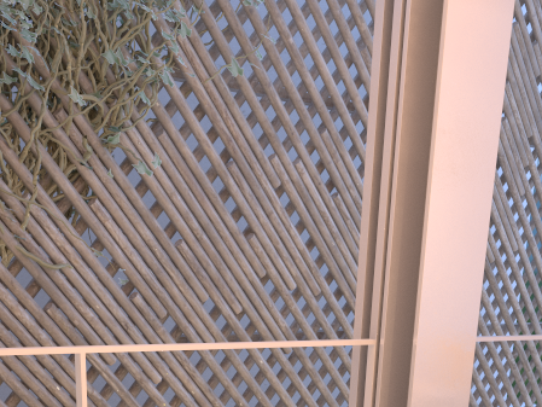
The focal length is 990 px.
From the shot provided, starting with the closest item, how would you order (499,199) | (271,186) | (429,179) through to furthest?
(429,179) < (271,186) < (499,199)

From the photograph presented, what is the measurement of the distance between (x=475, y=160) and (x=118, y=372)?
5.91 feet

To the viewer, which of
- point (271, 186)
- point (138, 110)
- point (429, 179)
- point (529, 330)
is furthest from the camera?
point (529, 330)

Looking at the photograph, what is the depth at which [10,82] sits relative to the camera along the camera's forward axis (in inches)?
115

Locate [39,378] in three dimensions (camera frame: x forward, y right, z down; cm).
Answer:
(303, -68, 47)

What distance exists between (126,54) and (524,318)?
2.37 meters

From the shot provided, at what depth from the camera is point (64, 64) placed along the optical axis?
315cm

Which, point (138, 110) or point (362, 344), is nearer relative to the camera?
point (362, 344)

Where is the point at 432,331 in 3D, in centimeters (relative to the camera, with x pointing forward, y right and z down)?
(175, 27, 19)

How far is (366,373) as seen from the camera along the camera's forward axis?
1816 millimetres

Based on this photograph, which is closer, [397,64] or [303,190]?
[397,64]

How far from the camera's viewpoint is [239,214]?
12.0 feet

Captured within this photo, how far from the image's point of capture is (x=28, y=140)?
3.04 meters

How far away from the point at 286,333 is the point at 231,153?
2.03 ft

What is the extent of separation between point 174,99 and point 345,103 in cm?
81

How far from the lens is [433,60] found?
6.04 feet

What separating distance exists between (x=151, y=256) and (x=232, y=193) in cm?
39

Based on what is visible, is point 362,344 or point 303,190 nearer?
point 362,344

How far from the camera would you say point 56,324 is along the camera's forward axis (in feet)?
10.1

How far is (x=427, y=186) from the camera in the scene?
1.74 m

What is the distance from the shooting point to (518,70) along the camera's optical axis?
4.63 m

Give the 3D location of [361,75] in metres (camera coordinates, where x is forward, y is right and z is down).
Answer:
(3.99, 0.32, -0.40)

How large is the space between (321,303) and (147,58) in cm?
263
